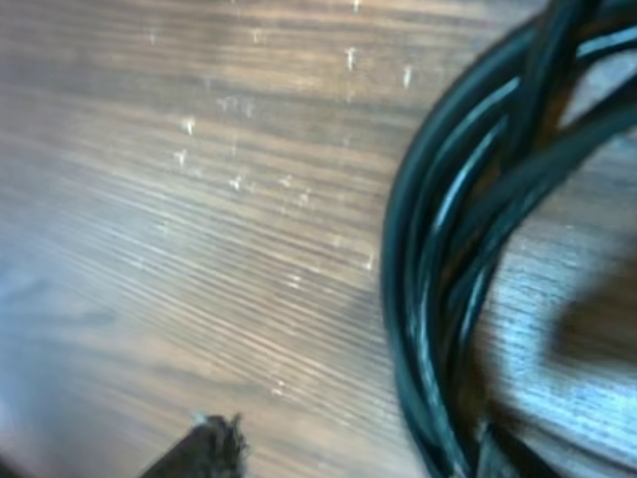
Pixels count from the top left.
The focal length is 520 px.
Q1. Report the depth value at the point at (94, 456). Reply in plain English.
A1. The depth is 27.7 cm.

Q2. What's the length of the vector from the point at (456, 179) to the point at (271, 74)? Reply in plain English.
A2. Roughly 4.8 cm in a straight line.

Q3. Could you estimate how far the point at (456, 179) is from the camera? Reply in plain English.
A3. 9.4 cm from the camera.

Q4. Compared with the point at (367, 82), is the point at (631, 105) farther from the camera? Yes or no?
A4. No

